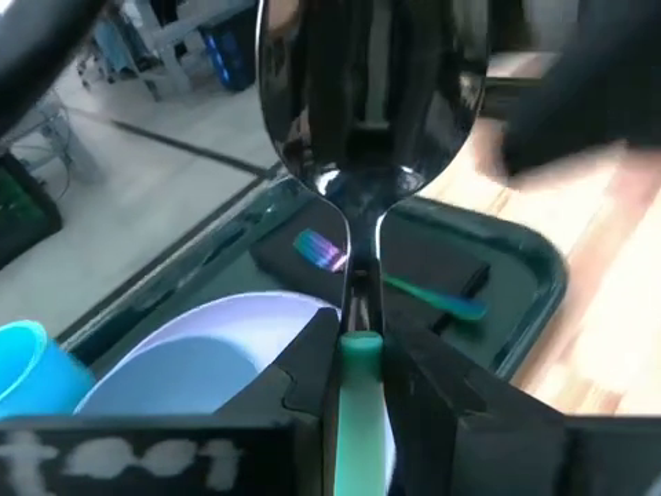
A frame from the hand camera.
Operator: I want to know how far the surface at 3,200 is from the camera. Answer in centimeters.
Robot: ~246.5 cm
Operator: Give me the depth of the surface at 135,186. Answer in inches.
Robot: ~109.4 in
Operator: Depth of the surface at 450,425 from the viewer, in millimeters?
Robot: ~65 mm
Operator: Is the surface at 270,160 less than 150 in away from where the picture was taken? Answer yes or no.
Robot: yes
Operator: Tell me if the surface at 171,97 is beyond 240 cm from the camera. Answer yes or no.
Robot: yes
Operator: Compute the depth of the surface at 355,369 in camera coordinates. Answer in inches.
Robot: ~3.8 in
